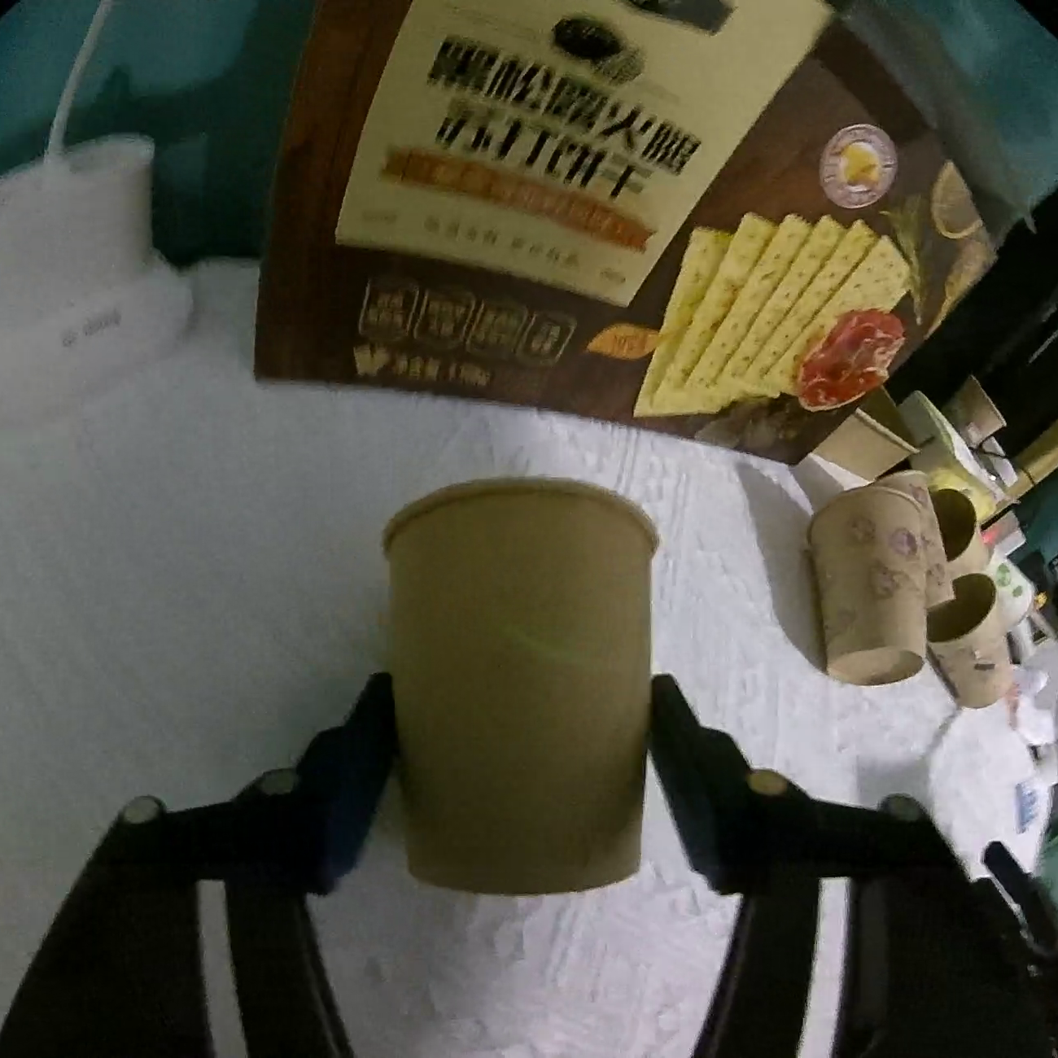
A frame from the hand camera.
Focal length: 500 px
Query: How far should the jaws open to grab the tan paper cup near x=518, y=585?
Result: ~5.3 centimetres
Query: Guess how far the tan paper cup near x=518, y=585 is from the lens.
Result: ~9.1 centimetres
